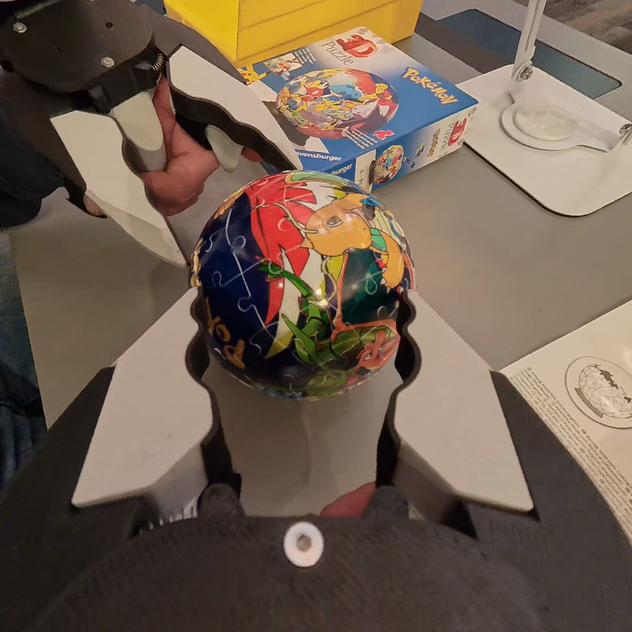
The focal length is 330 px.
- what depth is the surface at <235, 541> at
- ~49 millimeters
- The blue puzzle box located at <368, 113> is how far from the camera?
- ~314 millimeters
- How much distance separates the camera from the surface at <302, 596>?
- ~44 millimeters
